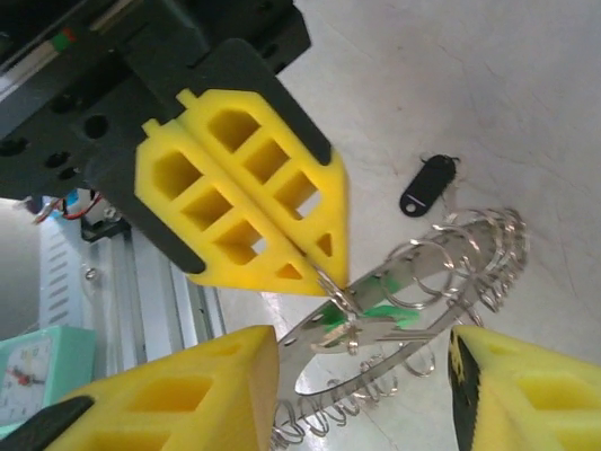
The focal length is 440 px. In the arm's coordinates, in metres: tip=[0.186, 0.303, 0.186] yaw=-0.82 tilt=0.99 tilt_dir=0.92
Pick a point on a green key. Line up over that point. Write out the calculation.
Green key: pixel (378, 312)
Where the gripper would land: (443, 397)
Offset right in the image ≈ -0.005 m
Offset up in the image ≈ 0.017 m
Image right, in the arm's axes = (cos(yaw), sin(yaw)) = (cos(-0.82), sin(-0.82)) = (0.682, -0.731)
Image up, in the arm's axes = (-sin(yaw), cos(yaw)) = (0.731, 0.682)
Move = offset right × image right + offset up × image up = -0.005 × (0.682, -0.731) + 0.017 × (0.731, 0.682) = (0.009, 0.015) m
Target = tip + move = (0.186, 0.303) + (0.009, 0.015) = (0.195, 0.318) m
Distance to move = √(0.009² + 0.015²) = 0.017 m
Lined up already (within 0.02 m)? 0.017 < 0.02, so yes
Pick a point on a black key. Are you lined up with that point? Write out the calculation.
Black key: pixel (429, 186)
Where the gripper would land: (443, 397)
Offset right in the image ≈ 0.004 m
Offset up in the image ≈ 0.127 m
Image right, in the arm's axes = (cos(yaw), sin(yaw)) = (cos(-0.82), sin(-0.82)) = (0.682, -0.731)
Image up, in the arm's axes = (-sin(yaw), cos(yaw)) = (0.731, 0.682)
Move = offset right × image right + offset up × image up = 0.004 × (0.682, -0.731) + 0.127 × (0.731, 0.682) = (0.096, 0.084) m
Target = tip + move = (0.186, 0.303) + (0.096, 0.084) = (0.282, 0.387) m
Distance to move = √(0.096² + 0.084²) = 0.128 m
Lined up (within 0.02 m)? 0.128 ≥ 0.02, so no
